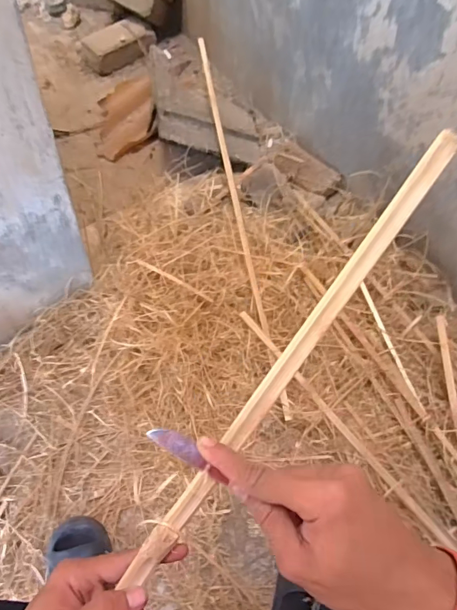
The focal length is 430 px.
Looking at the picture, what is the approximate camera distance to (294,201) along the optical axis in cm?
116.5

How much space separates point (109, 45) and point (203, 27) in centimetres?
28.0

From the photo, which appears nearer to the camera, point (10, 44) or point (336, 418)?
point (10, 44)

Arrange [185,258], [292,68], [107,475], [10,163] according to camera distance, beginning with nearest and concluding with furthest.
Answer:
[10,163], [107,475], [185,258], [292,68]

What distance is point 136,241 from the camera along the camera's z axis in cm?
105.5

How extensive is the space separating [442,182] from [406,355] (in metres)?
0.341

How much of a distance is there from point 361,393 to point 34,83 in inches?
30.46

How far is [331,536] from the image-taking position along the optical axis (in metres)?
0.238

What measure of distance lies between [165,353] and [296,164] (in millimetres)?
609

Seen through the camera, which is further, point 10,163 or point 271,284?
point 271,284

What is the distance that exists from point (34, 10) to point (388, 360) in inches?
61.48

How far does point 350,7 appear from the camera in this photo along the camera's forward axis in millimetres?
1103

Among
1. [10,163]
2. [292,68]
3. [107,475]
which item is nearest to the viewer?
[10,163]

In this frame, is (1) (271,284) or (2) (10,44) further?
(1) (271,284)

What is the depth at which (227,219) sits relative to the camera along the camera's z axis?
3.533 feet

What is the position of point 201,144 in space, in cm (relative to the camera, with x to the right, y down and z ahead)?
(-8.3, -36.9, 119.2)

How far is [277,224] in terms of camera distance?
44.15 inches

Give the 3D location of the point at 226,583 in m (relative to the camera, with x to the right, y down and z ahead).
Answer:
(-0.001, 0.498, 0.684)

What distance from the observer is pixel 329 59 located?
3.866 feet

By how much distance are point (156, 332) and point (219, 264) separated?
0.685 ft

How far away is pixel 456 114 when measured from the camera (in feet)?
3.195

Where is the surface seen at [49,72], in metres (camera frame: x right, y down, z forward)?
(-0.572, -0.690, 1.484)

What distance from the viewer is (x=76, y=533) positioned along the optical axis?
70.4cm
